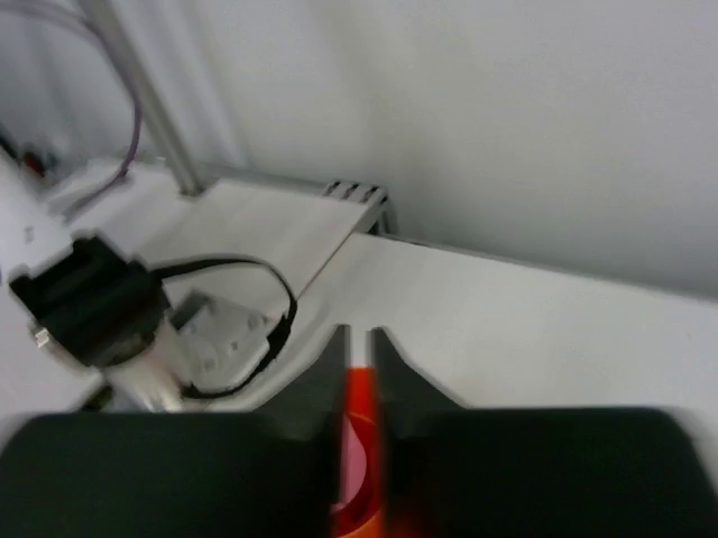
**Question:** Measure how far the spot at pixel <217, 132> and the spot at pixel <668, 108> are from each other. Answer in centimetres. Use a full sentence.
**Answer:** Taking depth into account, the spot at pixel <217, 132> and the spot at pixel <668, 108> are 60.7 cm apart.

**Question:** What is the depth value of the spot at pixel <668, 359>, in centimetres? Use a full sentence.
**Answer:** From the viewpoint of this photo, the spot at pixel <668, 359> is 34.0 cm away.

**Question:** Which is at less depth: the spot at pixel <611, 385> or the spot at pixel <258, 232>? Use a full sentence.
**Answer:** Between the spot at pixel <611, 385> and the spot at pixel <258, 232>, the one that comes first in depth is the spot at pixel <611, 385>.

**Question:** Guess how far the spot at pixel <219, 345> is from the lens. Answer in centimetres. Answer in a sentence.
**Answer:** The camera's distance to the spot at pixel <219, 345> comes out to 42.6 cm.

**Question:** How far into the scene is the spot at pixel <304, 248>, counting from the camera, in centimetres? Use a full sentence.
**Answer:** Along the camera's viewing axis, the spot at pixel <304, 248> is 52.2 cm out.

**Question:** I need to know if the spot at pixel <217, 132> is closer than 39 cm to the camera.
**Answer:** No

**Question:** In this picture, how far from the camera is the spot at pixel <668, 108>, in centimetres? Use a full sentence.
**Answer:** In this image, the depth of the spot at pixel <668, 108> is roughly 37.7 cm.

